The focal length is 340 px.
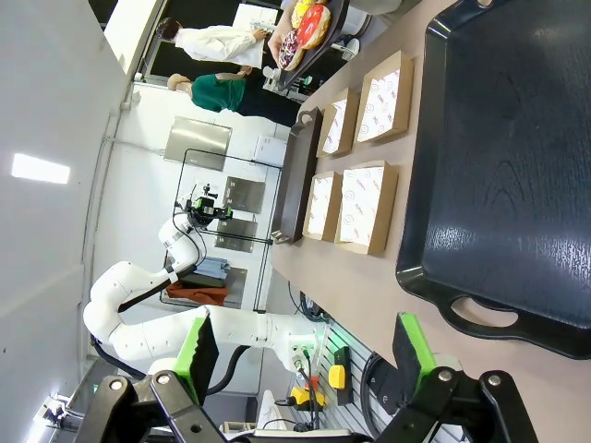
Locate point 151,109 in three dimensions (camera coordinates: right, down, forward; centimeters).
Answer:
(-187.7, -152.1, 378.9)

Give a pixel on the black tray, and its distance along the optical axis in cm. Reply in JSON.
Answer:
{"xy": [508, 157], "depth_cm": 28.2}

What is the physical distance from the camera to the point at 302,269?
83.1cm

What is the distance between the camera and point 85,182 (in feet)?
10.06

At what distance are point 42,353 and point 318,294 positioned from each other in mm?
3095

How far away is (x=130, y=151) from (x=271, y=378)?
129.46 inches

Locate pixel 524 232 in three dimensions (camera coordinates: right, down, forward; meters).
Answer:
(0.201, 0.003, 0.254)

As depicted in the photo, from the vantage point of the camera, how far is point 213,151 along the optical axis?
158.75 inches

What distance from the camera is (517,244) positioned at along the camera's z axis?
260 mm

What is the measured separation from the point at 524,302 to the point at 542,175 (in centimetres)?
11.2

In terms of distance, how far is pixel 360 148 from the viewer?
2.058ft

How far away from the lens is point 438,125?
1.293 feet

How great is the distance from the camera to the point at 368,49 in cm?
64.7

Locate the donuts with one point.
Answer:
(309, 22)

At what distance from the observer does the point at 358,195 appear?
1.817 ft

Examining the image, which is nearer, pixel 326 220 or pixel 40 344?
pixel 326 220

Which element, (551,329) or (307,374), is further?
(307,374)

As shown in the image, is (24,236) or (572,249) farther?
(24,236)

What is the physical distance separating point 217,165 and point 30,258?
2497 millimetres
